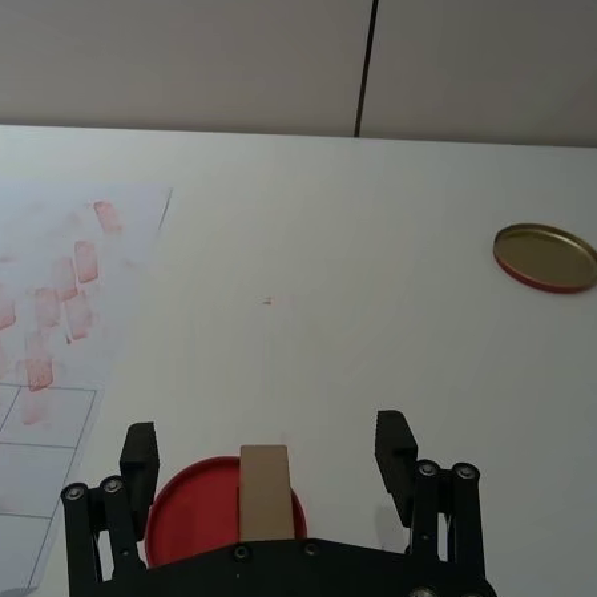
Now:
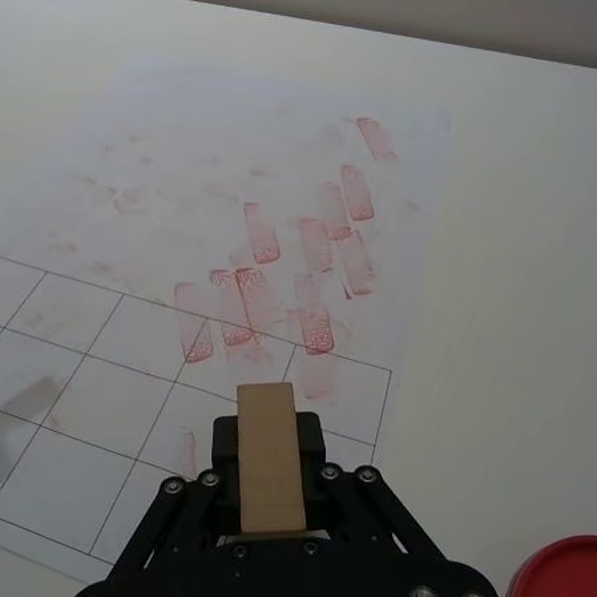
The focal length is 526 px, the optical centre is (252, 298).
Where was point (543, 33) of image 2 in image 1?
[242, 118]
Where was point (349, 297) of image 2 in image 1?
[69, 342]
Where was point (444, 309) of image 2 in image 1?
[146, 336]
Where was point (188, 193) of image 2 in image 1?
out of view
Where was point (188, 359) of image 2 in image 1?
out of view
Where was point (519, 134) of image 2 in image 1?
[220, 196]
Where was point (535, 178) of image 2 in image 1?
[229, 226]
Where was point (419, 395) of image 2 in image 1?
[117, 404]
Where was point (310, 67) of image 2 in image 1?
[58, 168]
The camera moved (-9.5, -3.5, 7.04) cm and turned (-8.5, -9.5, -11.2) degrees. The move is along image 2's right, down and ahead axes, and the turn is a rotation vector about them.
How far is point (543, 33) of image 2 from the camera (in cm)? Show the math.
Same point in image 1: (242, 118)
Lens distortion: small
With the camera's turn undone = (242, 118) rotated by (8.5, 9.5, 11.2) degrees = (378, 32)
Parallax in x = 378 - 543 = -165 px
Pixels from centre = 378 - 252 = 126 px
Depth = (focal length * move right - pixels from centre * move ahead) / parallax = (526 * (-9.5) - 126 * 7.04) / (-165) = (-4997 - 887.04) / (-165) = -5884.04 / (-165) = 35.7 cm
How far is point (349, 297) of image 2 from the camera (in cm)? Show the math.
Same point in image 1: (69, 342)
Lens distortion: small
With the camera's turn undone = (69, 342) rotated by (8.5, 9.5, 11.2) degrees = (164, 237)
Parallax in x = 164 - 349 = -185 px
Pixels from centre = 164 - 252 = -88 px
Depth = (focal length * move right - pixels from centre * move ahead) / parallax = (526 * (-9.5) - (-88) * 7.04) / (-185) = (-4997 - (-619.52)) / (-185) = -4377.48 / (-185) = 23.7 cm
